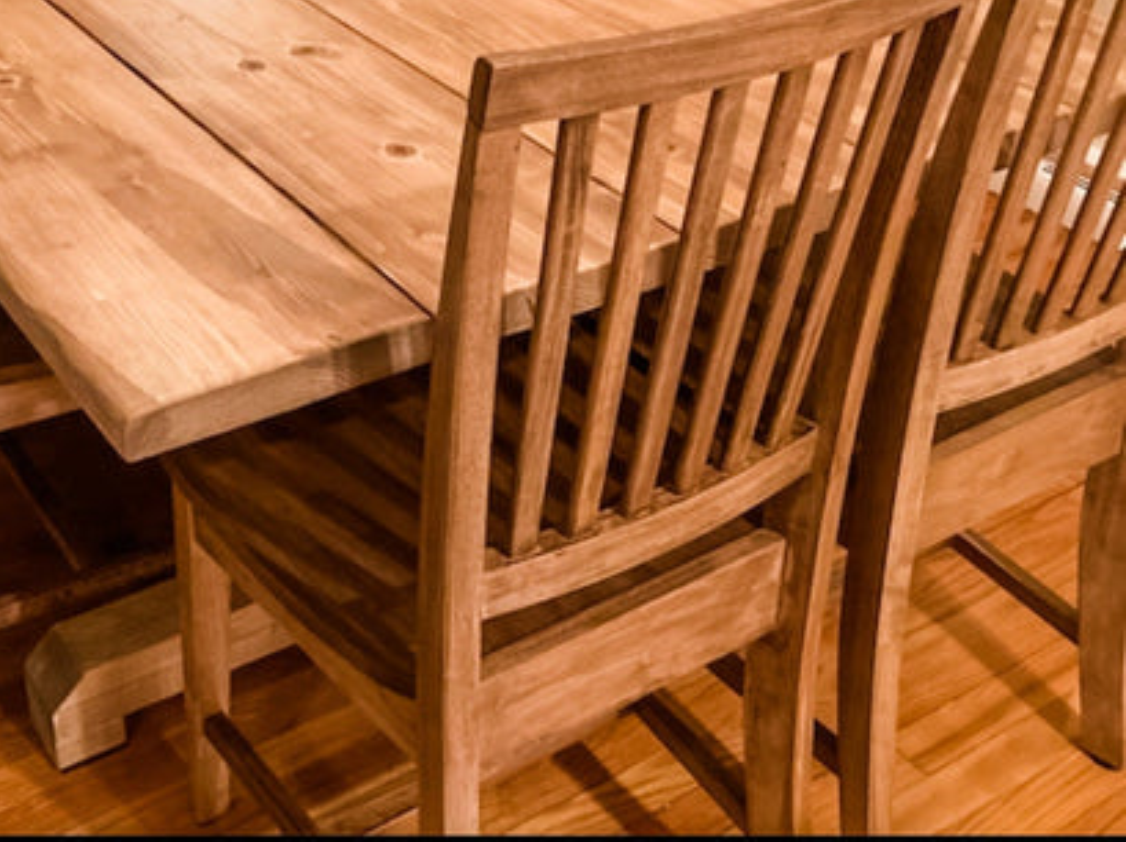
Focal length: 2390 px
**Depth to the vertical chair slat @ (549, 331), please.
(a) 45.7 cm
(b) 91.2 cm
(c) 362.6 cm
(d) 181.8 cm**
d

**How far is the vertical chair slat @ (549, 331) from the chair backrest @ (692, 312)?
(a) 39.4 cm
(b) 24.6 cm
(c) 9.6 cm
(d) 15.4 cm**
d

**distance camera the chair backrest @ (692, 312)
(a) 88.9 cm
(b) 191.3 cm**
b

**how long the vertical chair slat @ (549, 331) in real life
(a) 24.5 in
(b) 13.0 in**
b

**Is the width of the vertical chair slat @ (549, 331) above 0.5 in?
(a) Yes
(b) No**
a

